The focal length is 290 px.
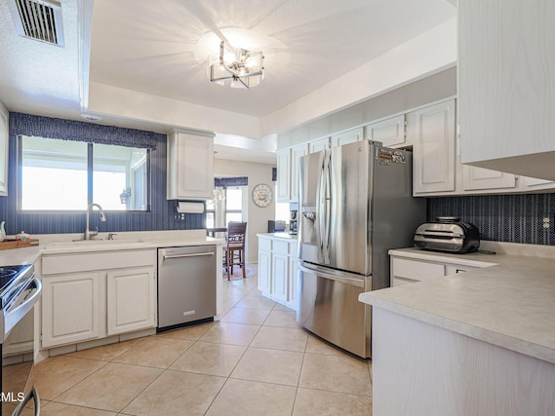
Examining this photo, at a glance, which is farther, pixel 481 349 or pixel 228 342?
pixel 228 342

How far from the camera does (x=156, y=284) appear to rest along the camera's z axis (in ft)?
8.87

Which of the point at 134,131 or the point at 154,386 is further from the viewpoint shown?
the point at 134,131

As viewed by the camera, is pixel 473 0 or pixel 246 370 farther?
pixel 246 370

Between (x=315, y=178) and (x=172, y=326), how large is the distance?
2031 mm

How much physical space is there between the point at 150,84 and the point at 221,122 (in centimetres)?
89

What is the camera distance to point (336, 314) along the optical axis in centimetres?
251

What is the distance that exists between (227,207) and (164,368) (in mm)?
4776

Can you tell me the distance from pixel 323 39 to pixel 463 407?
2.11m

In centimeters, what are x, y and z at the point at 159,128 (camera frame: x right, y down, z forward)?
(-132, -89, 317)

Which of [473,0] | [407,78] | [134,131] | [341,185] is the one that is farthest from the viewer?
[134,131]

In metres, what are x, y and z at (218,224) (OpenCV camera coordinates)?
(-1.39, 0.39, 6.77)

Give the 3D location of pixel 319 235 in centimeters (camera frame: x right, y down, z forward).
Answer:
(38, 25, 267)

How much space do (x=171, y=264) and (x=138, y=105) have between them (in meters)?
1.62

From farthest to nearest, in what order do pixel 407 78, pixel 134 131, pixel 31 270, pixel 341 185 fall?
pixel 134 131, pixel 341 185, pixel 407 78, pixel 31 270

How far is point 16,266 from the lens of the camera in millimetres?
1546

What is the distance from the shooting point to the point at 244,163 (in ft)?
21.2

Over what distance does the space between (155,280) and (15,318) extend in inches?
62.1

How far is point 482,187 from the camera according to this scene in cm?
223

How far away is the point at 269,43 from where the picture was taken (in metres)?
2.06

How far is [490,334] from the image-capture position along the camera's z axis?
2.32 ft

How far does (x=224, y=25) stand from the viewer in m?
1.88

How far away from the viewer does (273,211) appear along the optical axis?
6787 millimetres
